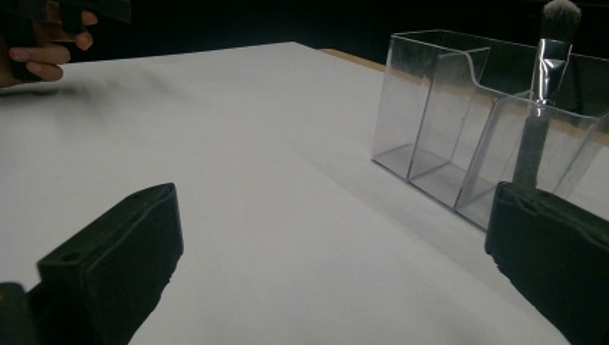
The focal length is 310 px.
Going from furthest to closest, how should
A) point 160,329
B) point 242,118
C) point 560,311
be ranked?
point 242,118 → point 160,329 → point 560,311

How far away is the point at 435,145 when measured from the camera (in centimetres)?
21.1

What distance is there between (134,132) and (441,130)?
26.8cm

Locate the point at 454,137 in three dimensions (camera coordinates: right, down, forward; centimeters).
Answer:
(9.6, -2.3, 19.7)

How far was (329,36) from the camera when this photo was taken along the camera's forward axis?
133.8 centimetres

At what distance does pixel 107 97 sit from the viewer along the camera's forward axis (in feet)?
1.206

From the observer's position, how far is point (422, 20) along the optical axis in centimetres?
140.7

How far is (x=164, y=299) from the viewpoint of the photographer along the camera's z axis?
15.1 centimetres

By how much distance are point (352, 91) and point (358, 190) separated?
0.743 ft

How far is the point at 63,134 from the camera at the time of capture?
0.285m

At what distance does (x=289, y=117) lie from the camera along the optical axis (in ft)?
1.122

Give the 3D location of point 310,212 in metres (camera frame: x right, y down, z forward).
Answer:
(0.005, 0.026, 0.210)

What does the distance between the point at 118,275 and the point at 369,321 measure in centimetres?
12.0

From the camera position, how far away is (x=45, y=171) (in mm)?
236

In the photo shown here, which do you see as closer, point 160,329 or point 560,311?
point 560,311

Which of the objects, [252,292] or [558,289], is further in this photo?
[252,292]

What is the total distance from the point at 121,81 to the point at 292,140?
0.277 meters

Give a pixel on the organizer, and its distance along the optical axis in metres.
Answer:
(474, 114), 0.181 metres
